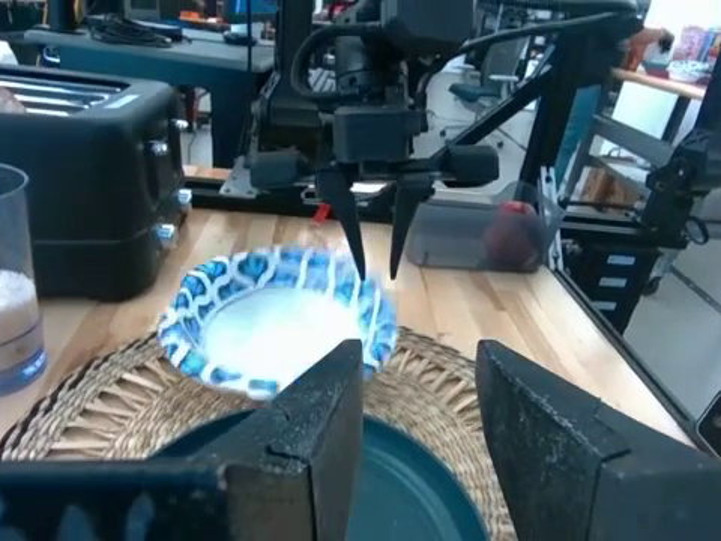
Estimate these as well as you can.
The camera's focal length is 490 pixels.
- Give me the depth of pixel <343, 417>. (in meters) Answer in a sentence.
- The photo places pixel <343, 417> at a depth of 0.076 m.
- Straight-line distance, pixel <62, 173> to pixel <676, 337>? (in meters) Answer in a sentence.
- The segment joining pixel <62, 173> and pixel <676, 337> has a length of 2.471 m.
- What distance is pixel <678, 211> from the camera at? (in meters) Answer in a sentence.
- Along the camera's viewing axis, pixel <678, 211> is 0.736 m out.
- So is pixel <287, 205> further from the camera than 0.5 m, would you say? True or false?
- true
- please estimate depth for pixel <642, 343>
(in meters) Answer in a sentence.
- Measured from the camera, pixel <642, 343> is 2.081 m away.
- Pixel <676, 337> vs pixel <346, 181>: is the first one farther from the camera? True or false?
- true
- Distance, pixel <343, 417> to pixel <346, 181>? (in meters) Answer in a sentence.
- Taking depth into account, pixel <343, 417> and pixel <346, 181> are 0.303 m apart.
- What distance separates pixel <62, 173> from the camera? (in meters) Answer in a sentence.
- From where the picture was taken, pixel <62, 173> is about 0.400 m away.
